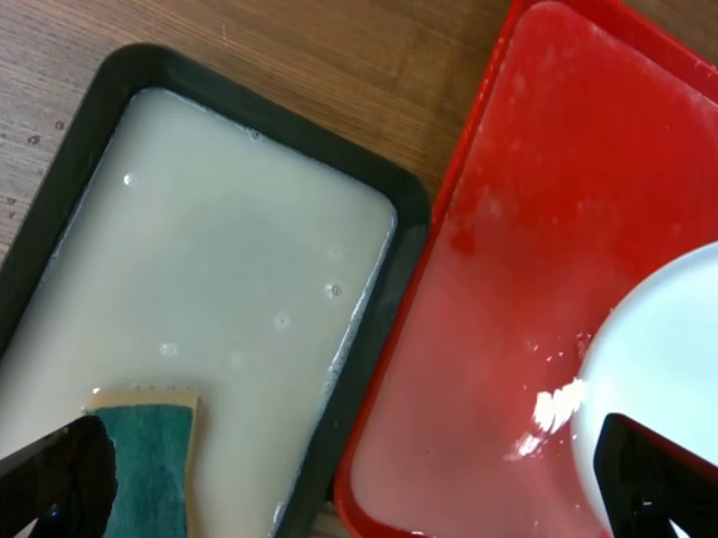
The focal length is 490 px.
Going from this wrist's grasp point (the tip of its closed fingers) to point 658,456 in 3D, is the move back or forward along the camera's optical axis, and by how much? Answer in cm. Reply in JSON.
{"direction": "back", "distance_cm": 1.9}

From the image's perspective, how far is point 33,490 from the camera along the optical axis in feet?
0.239

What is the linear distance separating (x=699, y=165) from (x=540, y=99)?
15.3cm

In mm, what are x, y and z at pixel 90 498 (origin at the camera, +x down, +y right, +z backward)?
(42, -49, -88)

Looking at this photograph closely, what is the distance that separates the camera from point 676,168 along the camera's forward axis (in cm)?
38.2

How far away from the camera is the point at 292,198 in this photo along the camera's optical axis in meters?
0.294

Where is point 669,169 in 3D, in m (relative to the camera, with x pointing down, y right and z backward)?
(-0.078, 0.243, -0.379)

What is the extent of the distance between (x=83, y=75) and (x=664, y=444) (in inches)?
12.14

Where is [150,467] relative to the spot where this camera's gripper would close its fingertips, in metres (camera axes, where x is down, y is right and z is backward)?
(0.070, -0.108, -0.157)

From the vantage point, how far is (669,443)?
7.9 cm

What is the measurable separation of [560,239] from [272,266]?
0.205m

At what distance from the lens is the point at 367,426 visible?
0.304 meters

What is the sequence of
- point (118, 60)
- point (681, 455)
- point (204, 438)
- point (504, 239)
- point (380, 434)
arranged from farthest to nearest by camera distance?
point (504, 239) > point (380, 434) > point (204, 438) > point (118, 60) > point (681, 455)

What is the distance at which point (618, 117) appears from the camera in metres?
0.367

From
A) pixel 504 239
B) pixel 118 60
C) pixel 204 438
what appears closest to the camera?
pixel 118 60

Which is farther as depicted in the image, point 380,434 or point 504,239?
point 504,239

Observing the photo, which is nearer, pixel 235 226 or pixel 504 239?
pixel 235 226

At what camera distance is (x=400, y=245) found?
30.5cm

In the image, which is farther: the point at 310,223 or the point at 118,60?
the point at 310,223

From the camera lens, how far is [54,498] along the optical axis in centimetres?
7.8

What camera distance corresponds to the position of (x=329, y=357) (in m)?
0.297

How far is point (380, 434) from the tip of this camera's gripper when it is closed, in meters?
0.223

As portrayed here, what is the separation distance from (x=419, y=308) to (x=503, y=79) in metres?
0.172

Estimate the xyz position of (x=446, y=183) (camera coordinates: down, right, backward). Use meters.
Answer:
(-0.057, 0.058, -0.324)

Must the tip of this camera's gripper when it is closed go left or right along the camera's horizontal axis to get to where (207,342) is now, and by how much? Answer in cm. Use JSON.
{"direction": "left", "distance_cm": 8.5}

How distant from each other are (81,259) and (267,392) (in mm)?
126

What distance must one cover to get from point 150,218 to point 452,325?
0.197 m
